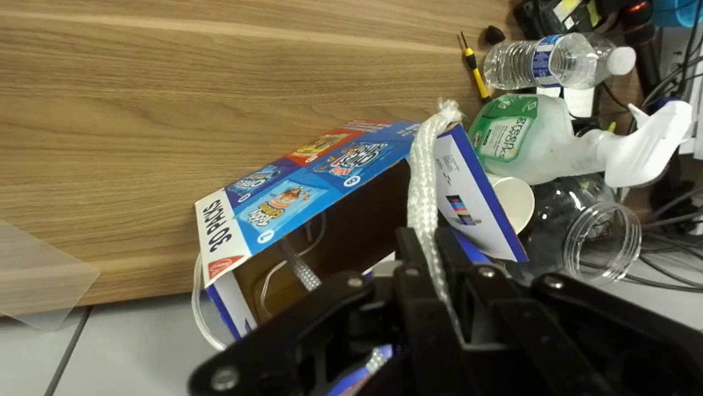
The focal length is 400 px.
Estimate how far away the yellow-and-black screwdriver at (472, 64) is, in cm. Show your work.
Real size ≈ 10.3 cm
Edges: (460, 34), (488, 102)
Size in pixels = √((488 - 460)² + (102 - 34)²) = 74 px
Depth = focal length × real size / size in pixels = 400 × 10.3 / 74 = 55.7 cm
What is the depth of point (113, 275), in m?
0.48
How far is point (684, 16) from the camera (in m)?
0.57
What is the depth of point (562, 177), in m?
0.58
